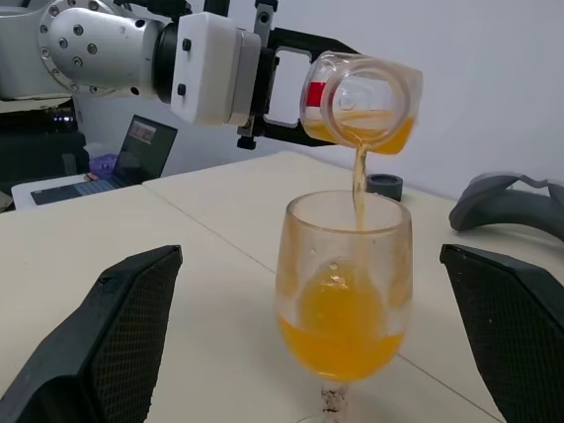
Q1. Distance of point (246, 113) from camera < 0.38m? Write 1 for yes and 0 for no.
A1. 1

Q2. What's the depth to point (412, 364)? No need to be exact. Tell me briefly.
A2. Depth: 0.32m.

Q3. Compare point (304, 296) with point (125, 44): which one is closer to the camera? Tell me briefly.
A3. Looks like point (304, 296).

